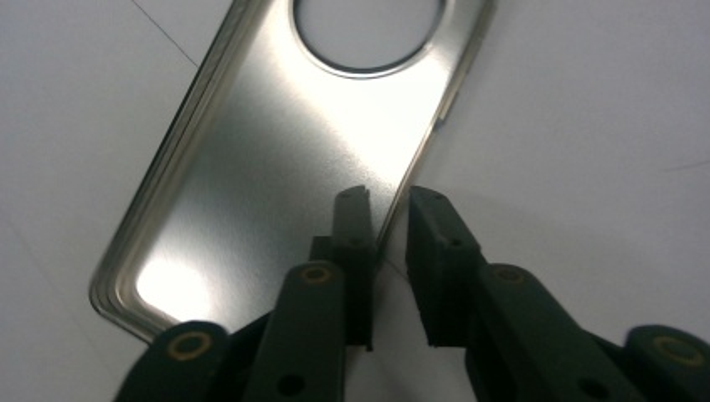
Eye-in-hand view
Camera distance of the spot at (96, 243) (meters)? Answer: Close to 0.129 meters.
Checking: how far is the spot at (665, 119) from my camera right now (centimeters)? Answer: Around 10.6 centimeters.
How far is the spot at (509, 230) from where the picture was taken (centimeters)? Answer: Close to 10.8 centimeters.
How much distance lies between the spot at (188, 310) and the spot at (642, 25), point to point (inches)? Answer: It's about 6.7 inches.
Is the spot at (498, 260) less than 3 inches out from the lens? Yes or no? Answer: No
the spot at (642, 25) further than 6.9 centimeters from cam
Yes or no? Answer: Yes
